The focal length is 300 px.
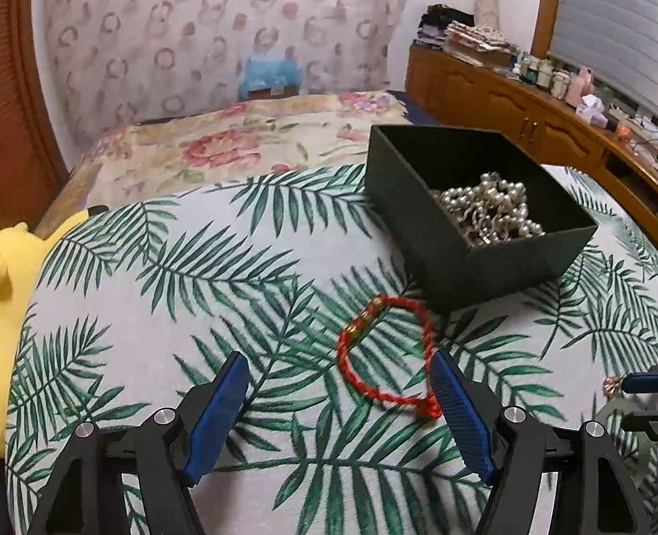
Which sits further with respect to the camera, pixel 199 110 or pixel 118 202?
pixel 199 110

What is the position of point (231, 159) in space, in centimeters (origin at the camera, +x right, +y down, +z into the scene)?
(-29.3, -32.3, 83.7)

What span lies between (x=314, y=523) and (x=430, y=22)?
2333 mm

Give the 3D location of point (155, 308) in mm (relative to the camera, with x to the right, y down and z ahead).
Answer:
(-105, 24, 160)

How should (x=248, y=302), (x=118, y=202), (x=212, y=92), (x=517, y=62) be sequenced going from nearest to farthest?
1. (x=248, y=302)
2. (x=118, y=202)
3. (x=517, y=62)
4. (x=212, y=92)

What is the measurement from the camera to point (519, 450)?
55mm

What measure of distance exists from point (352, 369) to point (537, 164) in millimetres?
208

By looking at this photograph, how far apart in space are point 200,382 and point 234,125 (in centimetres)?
110.0

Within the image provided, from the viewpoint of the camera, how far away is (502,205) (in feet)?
0.65

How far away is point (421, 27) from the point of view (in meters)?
1.55

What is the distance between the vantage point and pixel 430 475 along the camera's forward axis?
0.11 m

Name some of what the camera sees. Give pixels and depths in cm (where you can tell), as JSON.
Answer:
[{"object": "floral bed", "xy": [242, 148], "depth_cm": 88.5}, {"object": "black box", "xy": [484, 247], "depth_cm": 12.1}, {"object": "red cord bracelet", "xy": [385, 350]}]

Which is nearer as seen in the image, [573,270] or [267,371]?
[267,371]

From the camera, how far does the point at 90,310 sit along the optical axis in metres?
0.16

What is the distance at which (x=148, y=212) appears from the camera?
0.22 meters

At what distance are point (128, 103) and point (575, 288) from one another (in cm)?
216.3

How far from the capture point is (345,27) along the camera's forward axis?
4.866 ft

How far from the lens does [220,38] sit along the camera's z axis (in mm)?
1343
